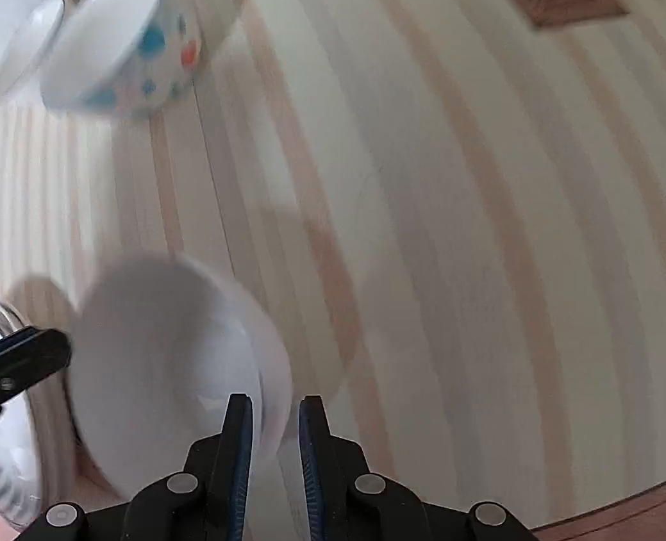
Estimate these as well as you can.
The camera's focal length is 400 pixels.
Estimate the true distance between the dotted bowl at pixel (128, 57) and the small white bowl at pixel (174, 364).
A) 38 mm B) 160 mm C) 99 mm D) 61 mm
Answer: B)
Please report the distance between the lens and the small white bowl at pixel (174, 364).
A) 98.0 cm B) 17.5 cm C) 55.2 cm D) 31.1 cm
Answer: B)
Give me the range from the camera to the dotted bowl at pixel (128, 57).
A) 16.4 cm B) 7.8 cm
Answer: A)
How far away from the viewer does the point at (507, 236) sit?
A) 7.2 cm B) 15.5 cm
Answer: B)
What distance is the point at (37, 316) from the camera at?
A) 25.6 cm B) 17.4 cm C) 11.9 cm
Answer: A)
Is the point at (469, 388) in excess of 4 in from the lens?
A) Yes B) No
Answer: A)
